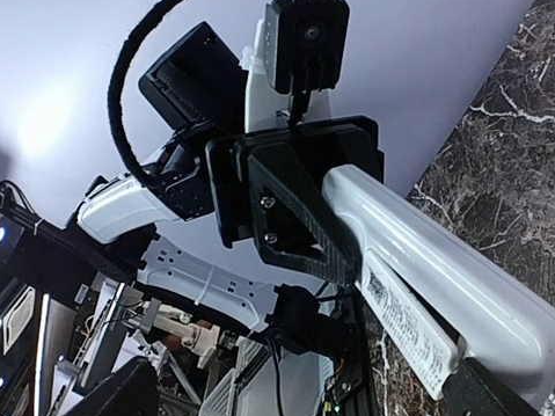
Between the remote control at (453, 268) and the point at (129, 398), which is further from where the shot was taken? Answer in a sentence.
Between the point at (129, 398) and the remote control at (453, 268), the greater distance from the camera belongs to the remote control at (453, 268).
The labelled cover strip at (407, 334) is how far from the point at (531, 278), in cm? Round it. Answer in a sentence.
The direct distance between the point at (531, 278) and the labelled cover strip at (407, 334) works out to 29 centimeters.
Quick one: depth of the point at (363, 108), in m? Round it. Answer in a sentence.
The point at (363, 108) appears at a camera distance of 0.64 meters.
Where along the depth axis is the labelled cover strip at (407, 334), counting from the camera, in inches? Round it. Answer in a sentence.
From the viewpoint of this photo, the labelled cover strip at (407, 334) is 5 inches away.
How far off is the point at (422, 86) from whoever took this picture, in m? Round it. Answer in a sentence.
The camera is separated from the point at (422, 86) by 0.61 meters.
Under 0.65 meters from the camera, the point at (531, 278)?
yes
